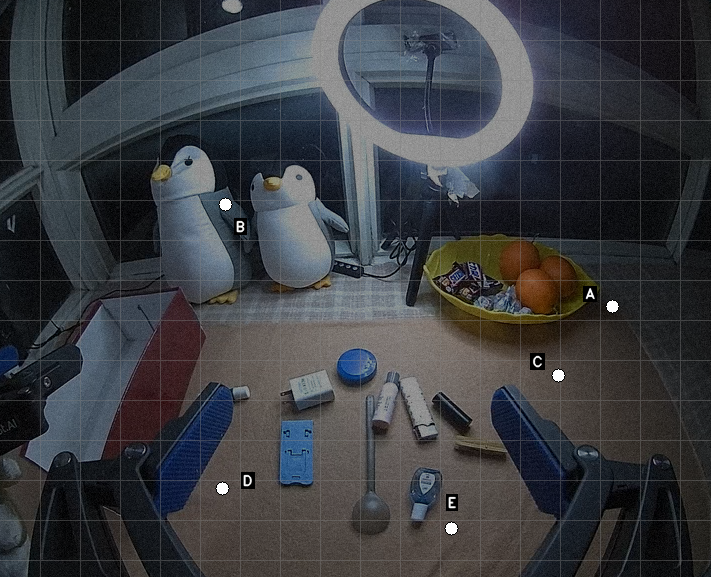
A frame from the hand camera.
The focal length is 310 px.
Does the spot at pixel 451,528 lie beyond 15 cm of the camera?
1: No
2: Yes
2
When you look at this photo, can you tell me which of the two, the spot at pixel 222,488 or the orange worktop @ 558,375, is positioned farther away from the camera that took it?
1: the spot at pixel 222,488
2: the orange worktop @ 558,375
2
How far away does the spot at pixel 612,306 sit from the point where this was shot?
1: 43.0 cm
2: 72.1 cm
1
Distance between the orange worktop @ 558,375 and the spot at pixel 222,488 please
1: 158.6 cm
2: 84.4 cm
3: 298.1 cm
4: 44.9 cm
4
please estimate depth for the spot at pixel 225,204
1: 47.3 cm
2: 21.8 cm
1
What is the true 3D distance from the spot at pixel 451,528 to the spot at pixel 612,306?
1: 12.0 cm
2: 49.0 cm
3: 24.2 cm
2
